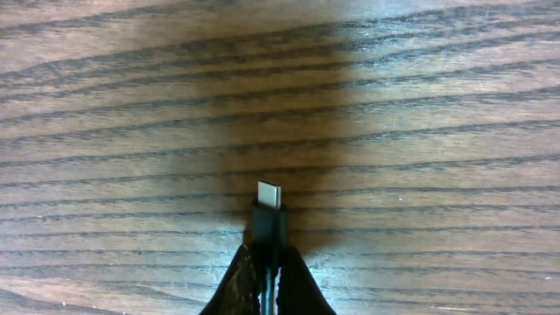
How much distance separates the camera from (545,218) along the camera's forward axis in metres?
0.087

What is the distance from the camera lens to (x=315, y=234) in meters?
0.094

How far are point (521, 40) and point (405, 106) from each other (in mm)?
32

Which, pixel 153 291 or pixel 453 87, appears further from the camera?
pixel 153 291

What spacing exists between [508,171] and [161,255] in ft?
0.379

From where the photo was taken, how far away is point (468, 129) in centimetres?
8.1

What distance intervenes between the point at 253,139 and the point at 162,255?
54 mm

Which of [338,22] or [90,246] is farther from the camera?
[90,246]

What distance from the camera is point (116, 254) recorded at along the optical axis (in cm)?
10.2

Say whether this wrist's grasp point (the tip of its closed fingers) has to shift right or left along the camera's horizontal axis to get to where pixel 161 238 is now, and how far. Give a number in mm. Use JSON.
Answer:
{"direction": "left", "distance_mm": 40}

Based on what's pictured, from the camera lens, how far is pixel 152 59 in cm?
8.0

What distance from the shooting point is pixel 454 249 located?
3.64 inches

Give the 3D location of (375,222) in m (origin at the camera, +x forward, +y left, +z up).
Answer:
(0.091, -0.032, -0.021)

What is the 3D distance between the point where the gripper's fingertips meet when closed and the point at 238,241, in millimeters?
15

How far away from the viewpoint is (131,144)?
8.8 cm

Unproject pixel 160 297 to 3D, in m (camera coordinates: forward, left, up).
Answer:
(0.106, 0.044, -0.053)

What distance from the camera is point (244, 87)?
0.081 metres

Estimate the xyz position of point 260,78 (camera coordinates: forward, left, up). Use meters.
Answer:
(0.080, 0.005, 0.022)

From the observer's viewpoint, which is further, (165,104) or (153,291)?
(153,291)

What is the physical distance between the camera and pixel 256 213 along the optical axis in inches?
3.58

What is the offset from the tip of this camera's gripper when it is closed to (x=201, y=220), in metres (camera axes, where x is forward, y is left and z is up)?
(0.000, 0.025, 0.013)

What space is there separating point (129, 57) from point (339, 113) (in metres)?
0.062

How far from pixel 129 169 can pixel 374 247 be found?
8.4 centimetres

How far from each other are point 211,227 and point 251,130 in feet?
0.119
